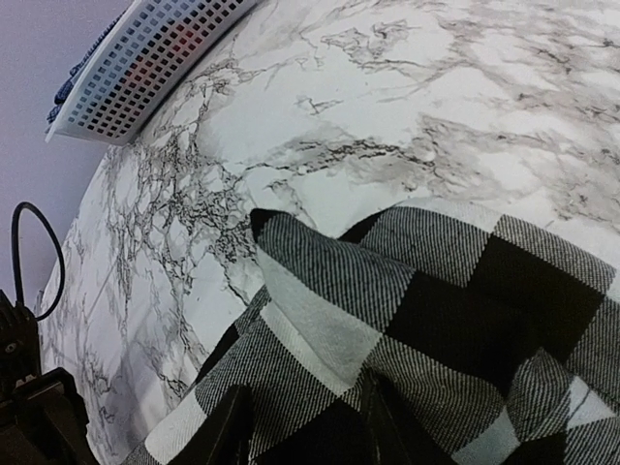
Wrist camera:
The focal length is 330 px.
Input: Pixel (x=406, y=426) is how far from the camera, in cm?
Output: Its depth is about 6.5cm.
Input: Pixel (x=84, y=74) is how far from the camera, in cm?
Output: Its depth is about 26.3cm.
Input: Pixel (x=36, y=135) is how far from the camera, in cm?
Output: Its depth is about 44.4cm.
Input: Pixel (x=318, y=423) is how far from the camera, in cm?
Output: Its depth is about 8.9cm.
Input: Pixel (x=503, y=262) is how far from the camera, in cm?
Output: Its depth is about 8.3cm.
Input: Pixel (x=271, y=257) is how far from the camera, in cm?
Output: Its depth is about 9.8cm.
